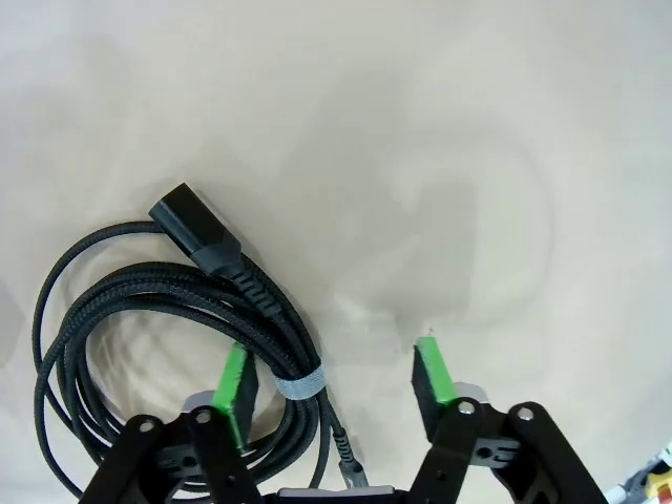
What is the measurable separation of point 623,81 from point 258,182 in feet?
0.539

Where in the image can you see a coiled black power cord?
(137, 282)

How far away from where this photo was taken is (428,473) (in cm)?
7.9

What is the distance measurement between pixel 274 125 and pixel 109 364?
0.421 ft

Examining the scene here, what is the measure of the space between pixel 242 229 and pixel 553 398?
0.187m

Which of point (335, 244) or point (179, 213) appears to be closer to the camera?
point (179, 213)

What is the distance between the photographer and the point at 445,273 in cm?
14.6

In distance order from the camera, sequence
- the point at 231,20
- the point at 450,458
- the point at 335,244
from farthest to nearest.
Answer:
the point at 335,244 → the point at 231,20 → the point at 450,458

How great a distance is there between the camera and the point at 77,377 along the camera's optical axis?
0.468ft

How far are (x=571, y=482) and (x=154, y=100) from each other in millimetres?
169

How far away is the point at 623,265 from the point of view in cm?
15.4

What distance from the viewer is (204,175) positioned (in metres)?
0.125

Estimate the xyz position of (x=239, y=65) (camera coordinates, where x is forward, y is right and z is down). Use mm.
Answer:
(113, -32, -65)

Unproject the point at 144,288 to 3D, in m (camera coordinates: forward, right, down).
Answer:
(0.126, -0.069, 0.010)

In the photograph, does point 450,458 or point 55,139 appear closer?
point 450,458

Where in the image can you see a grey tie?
[297,384]

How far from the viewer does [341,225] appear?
0.136m

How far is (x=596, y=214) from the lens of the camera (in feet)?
0.469

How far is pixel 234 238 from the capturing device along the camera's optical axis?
126mm
